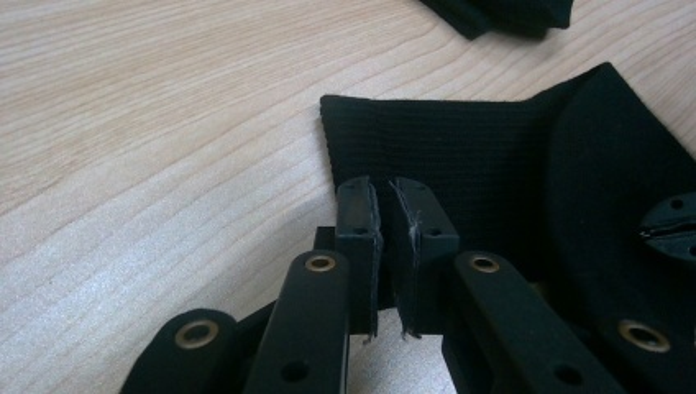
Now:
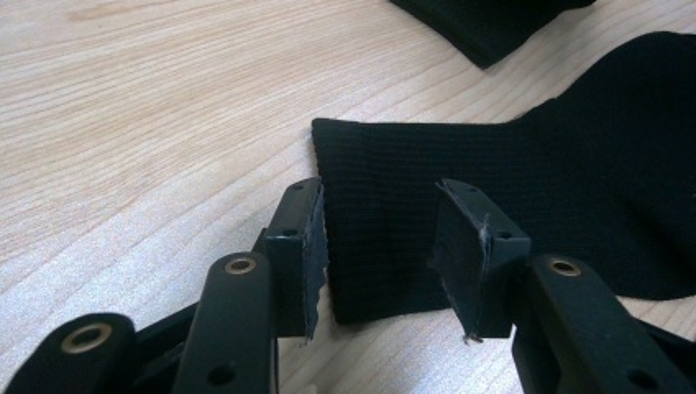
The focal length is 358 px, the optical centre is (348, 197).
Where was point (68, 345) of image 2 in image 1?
on the gripper
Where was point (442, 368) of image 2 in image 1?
[395, 368]
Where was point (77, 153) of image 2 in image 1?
out of view
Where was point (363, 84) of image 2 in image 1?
[328, 58]
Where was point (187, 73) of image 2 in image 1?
[132, 41]
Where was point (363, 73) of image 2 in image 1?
[329, 46]
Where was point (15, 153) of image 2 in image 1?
out of view
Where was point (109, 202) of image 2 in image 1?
[30, 182]
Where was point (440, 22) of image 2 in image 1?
out of view
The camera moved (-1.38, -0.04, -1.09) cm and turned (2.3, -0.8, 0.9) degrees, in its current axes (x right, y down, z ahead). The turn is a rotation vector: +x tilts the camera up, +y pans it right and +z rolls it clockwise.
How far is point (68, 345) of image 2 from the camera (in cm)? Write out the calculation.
In image 1: it moves with the camera, so can't triangulate
Depth by eye ~ 5.2 cm
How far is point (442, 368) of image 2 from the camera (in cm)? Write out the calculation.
In image 1: (395, 368)
Lens distortion: small
Corrected for the turn = (395, 368) rotated by (-2.3, 0.8, -0.9) degrees = (404, 386)
Parallax in x = 404 - 442 = -38 px
Pixels from centre = 404 - 348 = 56 px
Depth = (focal length * move right - pixels from centre * move ahead) / parallax = (358 * (-1.38) - 56 * (-1.09)) / (-38) = (-494.04 - (-61.04)) / (-38) = -433 / (-38) = 11.4 cm
